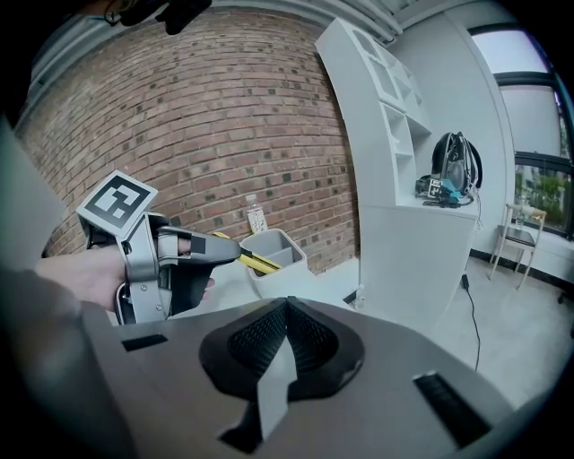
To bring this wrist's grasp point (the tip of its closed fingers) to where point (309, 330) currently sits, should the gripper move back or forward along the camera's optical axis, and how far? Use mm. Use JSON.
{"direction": "back", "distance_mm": 32}

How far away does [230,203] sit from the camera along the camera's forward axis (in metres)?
0.556

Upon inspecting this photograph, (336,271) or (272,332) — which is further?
(336,271)

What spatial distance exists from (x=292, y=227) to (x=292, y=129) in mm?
500

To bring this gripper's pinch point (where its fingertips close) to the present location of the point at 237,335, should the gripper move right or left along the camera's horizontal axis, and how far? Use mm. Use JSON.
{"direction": "left", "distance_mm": 19}

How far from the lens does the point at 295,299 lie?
101mm

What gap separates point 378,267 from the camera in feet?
2.403

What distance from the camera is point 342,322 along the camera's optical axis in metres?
0.068

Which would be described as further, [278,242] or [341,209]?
[341,209]

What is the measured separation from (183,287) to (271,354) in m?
0.135

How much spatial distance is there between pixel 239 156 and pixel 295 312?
0.619 metres

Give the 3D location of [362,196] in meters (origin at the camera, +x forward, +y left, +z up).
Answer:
(0.702, -0.425, 0.194)

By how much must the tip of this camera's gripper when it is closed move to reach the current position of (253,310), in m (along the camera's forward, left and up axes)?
(-0.024, 0.016, -0.001)

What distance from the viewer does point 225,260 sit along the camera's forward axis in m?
0.163

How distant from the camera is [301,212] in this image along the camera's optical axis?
2.275ft

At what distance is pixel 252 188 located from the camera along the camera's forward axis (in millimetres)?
579

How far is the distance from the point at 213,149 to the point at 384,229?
903 millimetres

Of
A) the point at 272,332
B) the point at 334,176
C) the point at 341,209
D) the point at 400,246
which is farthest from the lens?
the point at 341,209

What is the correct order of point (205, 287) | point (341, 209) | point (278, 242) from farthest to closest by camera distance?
point (341, 209) → point (278, 242) → point (205, 287)

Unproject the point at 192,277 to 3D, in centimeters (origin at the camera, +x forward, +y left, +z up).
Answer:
(14.8, 12.2, -6.0)

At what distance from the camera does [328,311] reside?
0.082 metres

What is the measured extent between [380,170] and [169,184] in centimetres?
94.7

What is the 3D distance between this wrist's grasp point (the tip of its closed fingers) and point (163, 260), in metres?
0.121

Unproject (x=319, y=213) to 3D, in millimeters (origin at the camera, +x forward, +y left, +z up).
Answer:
(738, -177, 95)

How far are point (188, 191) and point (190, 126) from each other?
0.284 meters

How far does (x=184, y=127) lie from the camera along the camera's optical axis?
0.407m

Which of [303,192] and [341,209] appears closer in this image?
[303,192]
